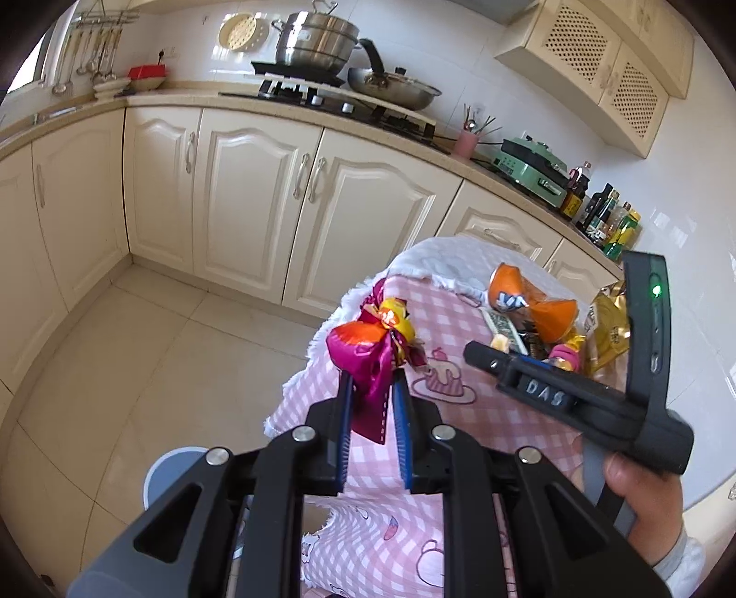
<question>How far is the tiled floor at (137, 349) from me, looking through this camera (inches)? Answer in JSON.</question>
<answer>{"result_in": 29.7}</answer>
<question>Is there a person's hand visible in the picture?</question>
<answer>Yes, a hand can be seen at the right side, holding a black device.</answer>
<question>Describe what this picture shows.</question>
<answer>A black gripper holds a shiny magenta and orange wrapped item above a pink checked cloth in a kitchen with cream cabinets, while a hand at the right holds a black device.</answer>
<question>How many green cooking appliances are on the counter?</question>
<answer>Just one.</answer>
<question>distance between the point at (341, 194) and the point at (508, 281) (inches)? Answer in JSON.</question>
<answer>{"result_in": 24.7}</answer>
<question>How far are the tiled floor at (137, 349) and the point at (173, 277) from each other (inches)? Answer in JSON.</question>
<answer>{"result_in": 16.1}</answer>
